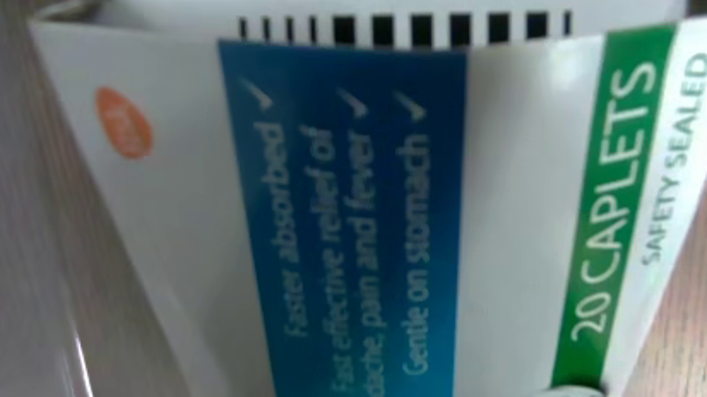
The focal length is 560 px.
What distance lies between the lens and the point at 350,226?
0.047m

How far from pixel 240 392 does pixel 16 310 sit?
10.5cm

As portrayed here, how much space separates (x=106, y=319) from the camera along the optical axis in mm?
139

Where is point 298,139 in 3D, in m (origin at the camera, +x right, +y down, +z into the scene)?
(-0.004, -0.005, 0.044)

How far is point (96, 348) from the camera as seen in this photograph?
0.465 feet

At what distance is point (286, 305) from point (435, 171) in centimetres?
1.9

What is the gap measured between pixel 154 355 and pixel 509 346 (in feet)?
0.366

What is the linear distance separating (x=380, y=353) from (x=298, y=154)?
0.83 inches

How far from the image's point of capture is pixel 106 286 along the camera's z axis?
0.450 ft

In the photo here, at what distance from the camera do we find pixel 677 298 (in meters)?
0.134

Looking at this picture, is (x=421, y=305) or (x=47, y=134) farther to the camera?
(x=47, y=134)

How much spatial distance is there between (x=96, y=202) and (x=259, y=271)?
94 mm

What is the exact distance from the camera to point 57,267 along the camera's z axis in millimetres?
136

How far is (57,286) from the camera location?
13.7 cm

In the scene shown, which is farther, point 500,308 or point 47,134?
point 47,134

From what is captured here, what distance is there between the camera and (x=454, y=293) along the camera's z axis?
0.162 ft

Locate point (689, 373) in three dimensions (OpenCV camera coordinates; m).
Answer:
(0.090, 0.048, 0.140)

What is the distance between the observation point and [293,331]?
5.3 cm

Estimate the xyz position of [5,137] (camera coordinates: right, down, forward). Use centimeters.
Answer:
(-7.3, -1.3, 12.7)

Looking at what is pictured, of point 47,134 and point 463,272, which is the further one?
point 47,134
